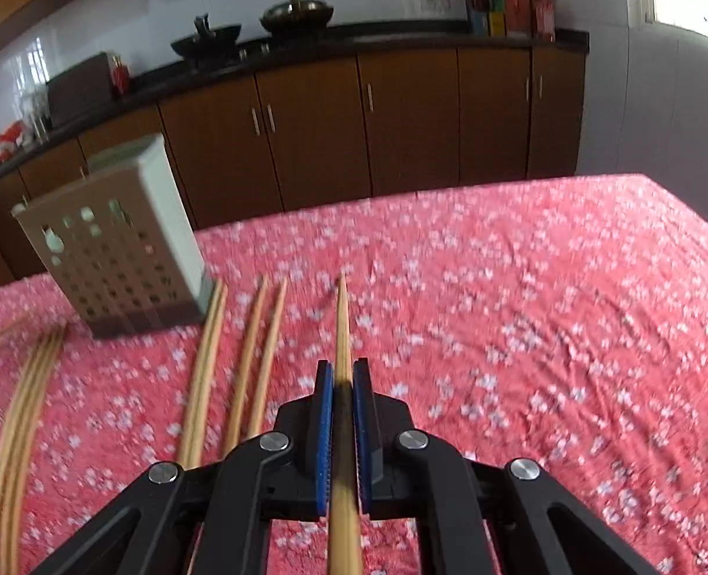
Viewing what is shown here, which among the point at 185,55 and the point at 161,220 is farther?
the point at 185,55

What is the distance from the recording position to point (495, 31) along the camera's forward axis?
1390 mm

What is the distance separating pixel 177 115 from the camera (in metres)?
1.10

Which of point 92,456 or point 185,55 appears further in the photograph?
point 185,55

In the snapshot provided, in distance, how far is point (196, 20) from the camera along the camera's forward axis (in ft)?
3.35

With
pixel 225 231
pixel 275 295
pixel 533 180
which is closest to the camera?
pixel 275 295

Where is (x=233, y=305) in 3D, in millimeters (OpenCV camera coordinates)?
(-100, 15, 289)

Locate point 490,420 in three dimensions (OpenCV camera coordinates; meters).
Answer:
(0.079, 0.076, 0.188)

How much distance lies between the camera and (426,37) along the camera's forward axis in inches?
44.29

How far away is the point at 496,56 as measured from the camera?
46.98 inches

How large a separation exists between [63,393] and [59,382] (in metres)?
0.02

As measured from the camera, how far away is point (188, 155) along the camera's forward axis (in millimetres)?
1210

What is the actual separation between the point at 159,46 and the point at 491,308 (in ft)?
6.28

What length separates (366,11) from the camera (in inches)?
56.61

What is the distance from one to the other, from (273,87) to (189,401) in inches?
48.53

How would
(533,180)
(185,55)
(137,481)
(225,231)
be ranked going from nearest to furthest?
(137,481), (225,231), (185,55), (533,180)

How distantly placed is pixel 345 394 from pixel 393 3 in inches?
78.72

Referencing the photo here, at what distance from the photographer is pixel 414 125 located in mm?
1342

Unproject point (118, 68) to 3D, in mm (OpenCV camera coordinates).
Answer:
(-1149, -1078, 1244)

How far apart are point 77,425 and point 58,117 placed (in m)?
2.00

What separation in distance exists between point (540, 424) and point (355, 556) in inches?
6.46

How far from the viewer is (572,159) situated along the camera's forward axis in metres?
1.58
